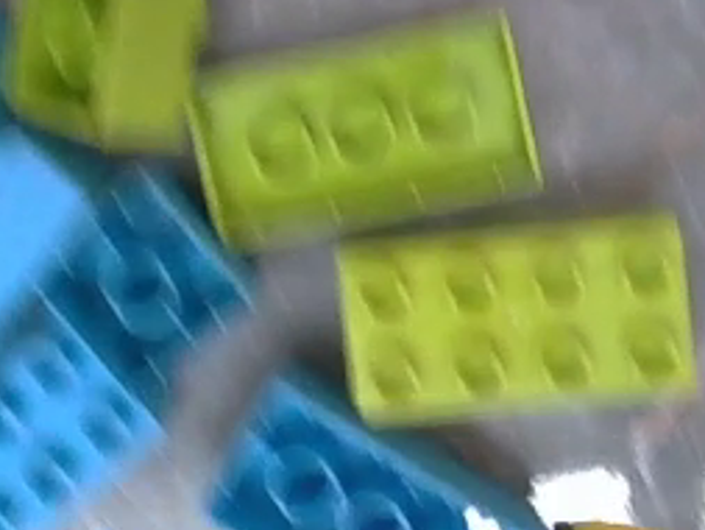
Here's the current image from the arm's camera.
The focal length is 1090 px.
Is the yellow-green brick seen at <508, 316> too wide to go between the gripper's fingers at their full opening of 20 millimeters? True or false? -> true
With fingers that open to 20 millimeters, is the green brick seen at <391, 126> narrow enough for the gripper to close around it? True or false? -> false
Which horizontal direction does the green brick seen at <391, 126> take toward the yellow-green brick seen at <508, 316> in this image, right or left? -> right
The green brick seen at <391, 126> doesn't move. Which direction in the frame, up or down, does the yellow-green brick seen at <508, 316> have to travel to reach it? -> up
